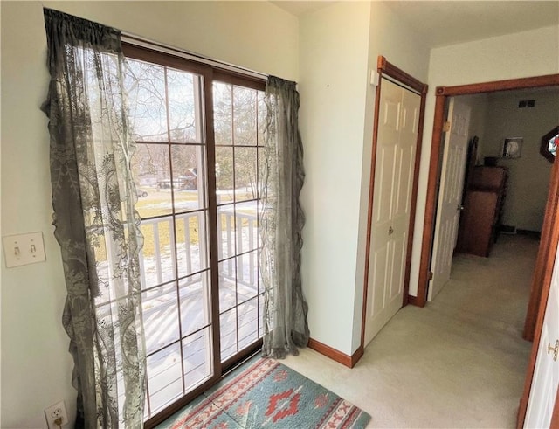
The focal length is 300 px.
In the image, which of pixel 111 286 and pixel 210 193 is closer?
pixel 111 286

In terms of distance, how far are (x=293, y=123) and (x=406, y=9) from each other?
102 centimetres

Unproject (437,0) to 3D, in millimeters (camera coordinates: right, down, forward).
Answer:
(968, -1314, 1839)

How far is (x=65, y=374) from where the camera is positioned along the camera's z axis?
130 cm

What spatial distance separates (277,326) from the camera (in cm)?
225

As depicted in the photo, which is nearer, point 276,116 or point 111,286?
point 111,286

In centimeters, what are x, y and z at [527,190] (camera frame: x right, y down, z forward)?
(471, -45, 568)

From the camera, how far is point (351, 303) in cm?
212

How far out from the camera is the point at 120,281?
1.33 metres

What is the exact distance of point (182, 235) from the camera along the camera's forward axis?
1704mm

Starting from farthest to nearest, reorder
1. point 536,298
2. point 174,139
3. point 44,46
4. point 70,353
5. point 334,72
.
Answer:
point 536,298 > point 334,72 > point 174,139 > point 70,353 > point 44,46

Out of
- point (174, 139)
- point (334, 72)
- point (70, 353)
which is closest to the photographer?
point (70, 353)

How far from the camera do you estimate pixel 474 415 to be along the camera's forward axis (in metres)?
1.81

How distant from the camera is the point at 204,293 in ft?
6.14

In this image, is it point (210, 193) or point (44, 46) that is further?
point (210, 193)

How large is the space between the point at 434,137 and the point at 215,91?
2.06 meters

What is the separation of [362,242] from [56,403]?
1845 millimetres

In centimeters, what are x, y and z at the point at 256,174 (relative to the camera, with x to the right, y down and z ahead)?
(-16, -28, 208)

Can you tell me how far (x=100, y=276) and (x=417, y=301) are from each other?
2.89 meters

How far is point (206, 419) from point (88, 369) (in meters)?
0.82

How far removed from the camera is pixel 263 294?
2.24m

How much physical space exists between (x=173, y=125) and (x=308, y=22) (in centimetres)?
120

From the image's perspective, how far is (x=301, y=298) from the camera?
235 cm
